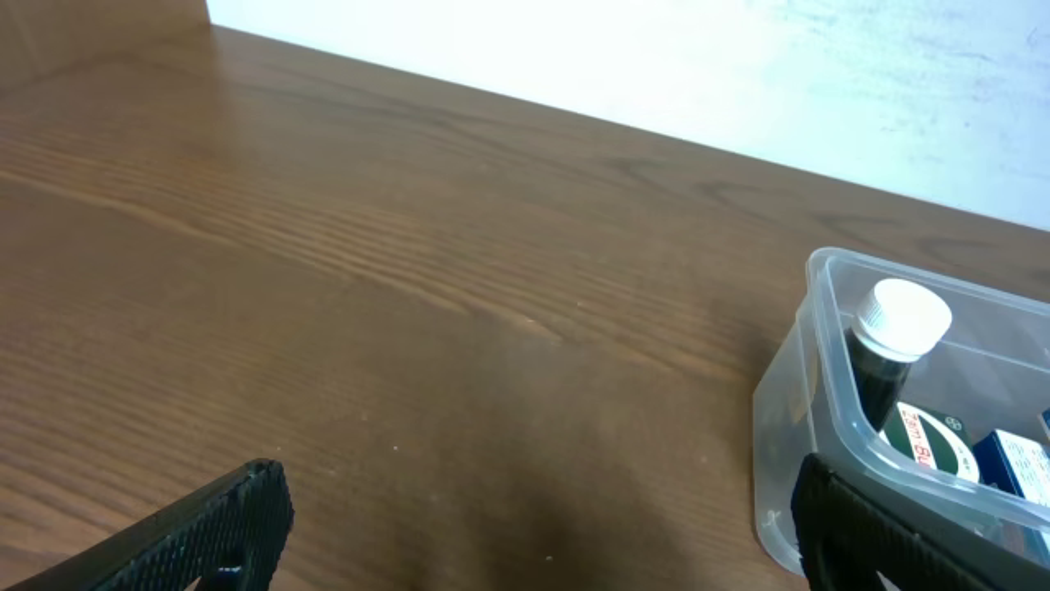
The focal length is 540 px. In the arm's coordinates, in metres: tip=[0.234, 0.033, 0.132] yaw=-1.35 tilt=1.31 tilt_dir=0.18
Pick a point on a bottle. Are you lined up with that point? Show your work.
Bottle: pixel (903, 320)
Where the gripper would land if lowered vertically: below the picture
Offset right in the picture: about 0.154 m
Offset up in the picture: about 0.101 m
Picture right, in the arm's axes = (cos(yaw), sin(yaw)) = (cos(-1.35), sin(-1.35)) = (0.219, -0.976)
Picture up, in the arm's axes = (-sin(yaw), cos(yaw)) = (0.976, 0.219)
Move = offset right * picture right + offset up * picture up = 0.154 * (0.219, -0.976) + 0.101 * (0.976, 0.219) = (0.132, -0.128) m
Target = tip + move = (0.234, 0.033) + (0.132, -0.128) = (0.366, -0.095) m
Distance to move = sqrt(0.132^2 + (-0.128)^2) = 0.184 m
Lined up (within 0.02 m)? 0.184 >= 0.02, so no
